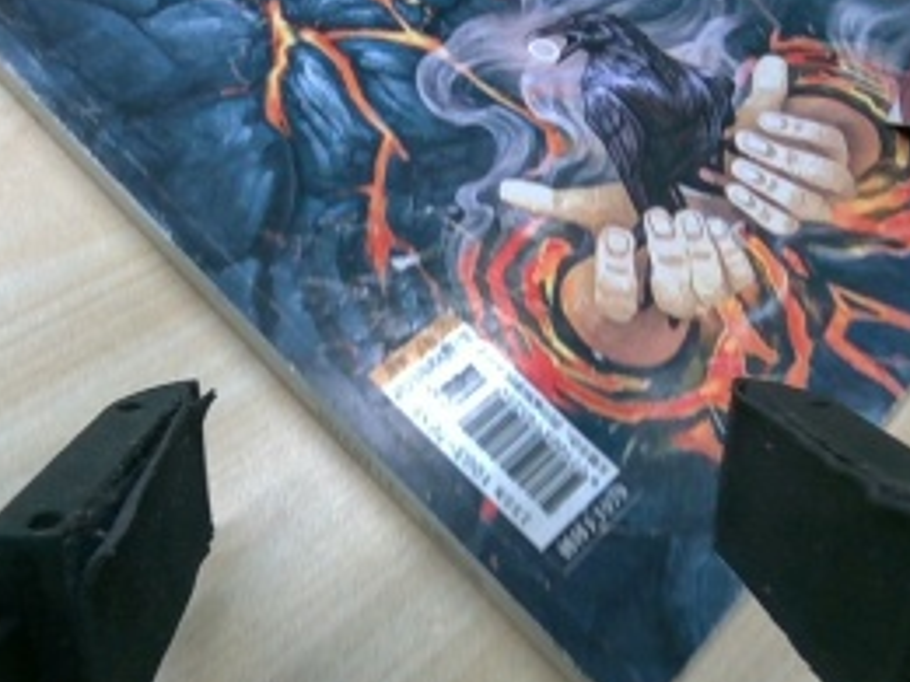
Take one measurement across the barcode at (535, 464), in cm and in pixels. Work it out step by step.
Physical size ≈ 2.0 cm
Edge pixels: (480, 409), (569, 498)
Size in the image = √((569 − 480)² + (498 − 409)²) = 126 px
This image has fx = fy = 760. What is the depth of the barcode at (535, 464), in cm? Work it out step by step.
Depth = focal length × physical size / size in the image = 760 × 2.0 / 126 = 12.1 cm
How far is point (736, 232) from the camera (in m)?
0.149
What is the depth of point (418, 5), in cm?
17.2
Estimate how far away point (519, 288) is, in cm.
13.7
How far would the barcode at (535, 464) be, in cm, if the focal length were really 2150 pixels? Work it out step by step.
Depth = focal length × physical size / size in the image = 2150 × 2.0 / 126 = 34.1 cm
